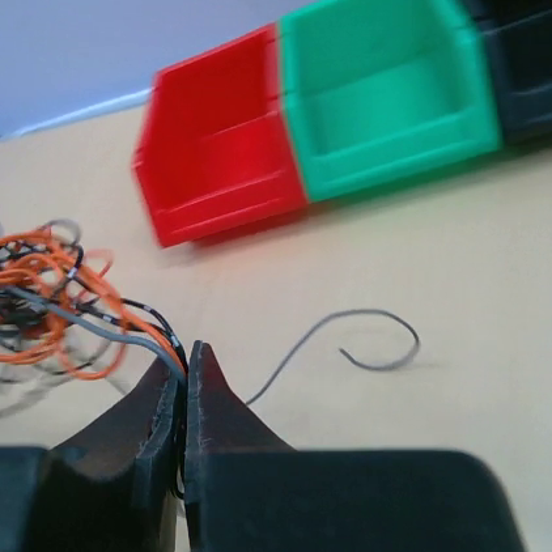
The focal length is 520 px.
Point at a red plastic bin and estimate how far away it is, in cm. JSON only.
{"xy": [213, 157], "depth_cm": 48.8}
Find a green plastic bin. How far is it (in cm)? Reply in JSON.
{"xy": [385, 72], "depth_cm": 45.0}
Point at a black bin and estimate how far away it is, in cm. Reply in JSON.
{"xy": [551, 26], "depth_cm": 39.4}
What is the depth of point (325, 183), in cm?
35.1
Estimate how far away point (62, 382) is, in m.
0.397
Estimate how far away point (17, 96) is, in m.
0.756
